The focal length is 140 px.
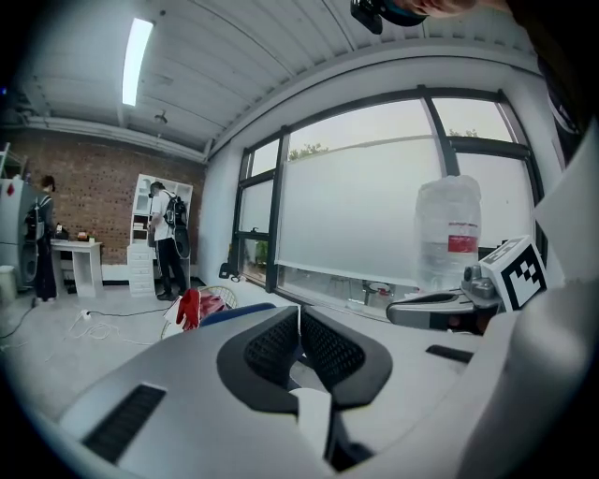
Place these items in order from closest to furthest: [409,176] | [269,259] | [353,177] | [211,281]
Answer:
1. [409,176]
2. [353,177]
3. [269,259]
4. [211,281]

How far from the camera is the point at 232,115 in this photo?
1.759m

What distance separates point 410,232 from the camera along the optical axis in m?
0.987

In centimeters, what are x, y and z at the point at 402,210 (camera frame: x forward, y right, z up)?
(102.4, 86.5, 21.9)

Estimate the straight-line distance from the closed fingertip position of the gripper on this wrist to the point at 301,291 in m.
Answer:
1.646

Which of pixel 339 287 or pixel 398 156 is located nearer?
pixel 398 156

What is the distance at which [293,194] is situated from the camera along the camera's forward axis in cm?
169.2

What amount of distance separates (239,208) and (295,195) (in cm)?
112.6

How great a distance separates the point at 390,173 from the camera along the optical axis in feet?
3.529

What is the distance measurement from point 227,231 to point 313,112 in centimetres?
215.5

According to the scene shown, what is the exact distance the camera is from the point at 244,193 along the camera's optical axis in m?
2.276

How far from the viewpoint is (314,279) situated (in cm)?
155.6

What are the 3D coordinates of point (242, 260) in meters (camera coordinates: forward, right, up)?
(2.333, -0.967, -0.404)

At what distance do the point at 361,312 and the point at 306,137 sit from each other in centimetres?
215.2

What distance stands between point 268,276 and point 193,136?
121.85 inches

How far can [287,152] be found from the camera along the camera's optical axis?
1.796 metres

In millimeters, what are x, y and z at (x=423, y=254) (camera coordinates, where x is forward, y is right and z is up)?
(462, 499, -68)

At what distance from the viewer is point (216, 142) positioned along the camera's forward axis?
2.283 m

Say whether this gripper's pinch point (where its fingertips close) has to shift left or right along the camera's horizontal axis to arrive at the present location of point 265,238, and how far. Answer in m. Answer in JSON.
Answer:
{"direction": "left", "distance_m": 0.456}

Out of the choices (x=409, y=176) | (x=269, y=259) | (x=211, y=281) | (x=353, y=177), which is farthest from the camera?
(x=211, y=281)

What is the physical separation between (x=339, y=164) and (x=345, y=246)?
2.809ft

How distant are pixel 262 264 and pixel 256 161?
5.825 ft

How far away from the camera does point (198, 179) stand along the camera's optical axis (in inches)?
103.42

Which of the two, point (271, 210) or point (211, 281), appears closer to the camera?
point (271, 210)

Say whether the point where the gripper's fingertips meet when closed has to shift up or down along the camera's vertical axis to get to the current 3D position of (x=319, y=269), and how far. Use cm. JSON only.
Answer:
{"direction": "down", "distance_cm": 28.7}

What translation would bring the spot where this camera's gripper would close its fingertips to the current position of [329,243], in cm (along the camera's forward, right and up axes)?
(128.6, 29.9, -1.2)

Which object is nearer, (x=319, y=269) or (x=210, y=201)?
(x=319, y=269)
